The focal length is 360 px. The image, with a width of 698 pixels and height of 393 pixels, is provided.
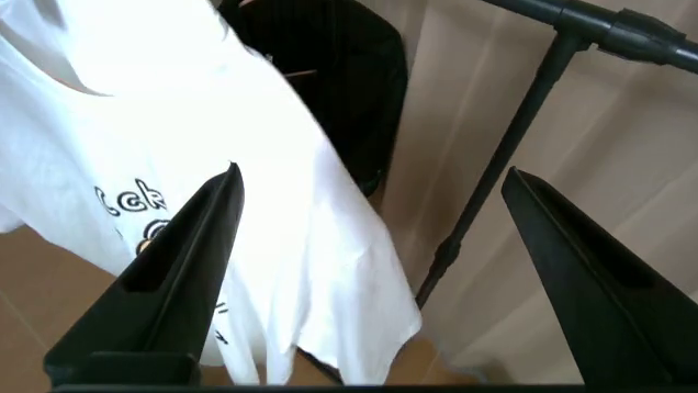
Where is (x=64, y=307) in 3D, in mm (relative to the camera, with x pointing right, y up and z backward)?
(-998, -390, -1215)

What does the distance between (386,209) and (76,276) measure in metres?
1.172

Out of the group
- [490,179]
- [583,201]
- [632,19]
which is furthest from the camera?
[583,201]

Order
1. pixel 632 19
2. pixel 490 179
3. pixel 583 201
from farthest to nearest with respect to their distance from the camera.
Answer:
pixel 583 201 > pixel 490 179 > pixel 632 19

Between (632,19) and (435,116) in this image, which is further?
(435,116)

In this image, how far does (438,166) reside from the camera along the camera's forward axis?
2.768 feet

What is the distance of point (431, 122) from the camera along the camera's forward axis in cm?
77.4

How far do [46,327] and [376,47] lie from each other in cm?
139.1

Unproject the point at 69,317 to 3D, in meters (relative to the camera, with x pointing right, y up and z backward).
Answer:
(-0.963, -0.418, -1.196)

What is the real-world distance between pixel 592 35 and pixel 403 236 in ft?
2.753

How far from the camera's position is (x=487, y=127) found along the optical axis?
694mm

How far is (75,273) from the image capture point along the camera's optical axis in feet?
4.225

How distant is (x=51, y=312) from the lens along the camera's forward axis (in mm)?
1202

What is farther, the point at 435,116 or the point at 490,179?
the point at 435,116

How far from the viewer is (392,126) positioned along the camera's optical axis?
2.806 ft

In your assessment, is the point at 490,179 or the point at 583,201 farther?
the point at 583,201

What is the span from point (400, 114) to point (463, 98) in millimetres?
174

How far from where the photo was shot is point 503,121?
2.132 ft

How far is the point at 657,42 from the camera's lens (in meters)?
0.265

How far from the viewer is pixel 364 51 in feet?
2.273

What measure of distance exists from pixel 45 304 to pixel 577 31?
1639 millimetres

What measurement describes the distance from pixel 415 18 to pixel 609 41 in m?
0.413

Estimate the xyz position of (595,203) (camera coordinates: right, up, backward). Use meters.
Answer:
(0.453, -0.013, -0.641)
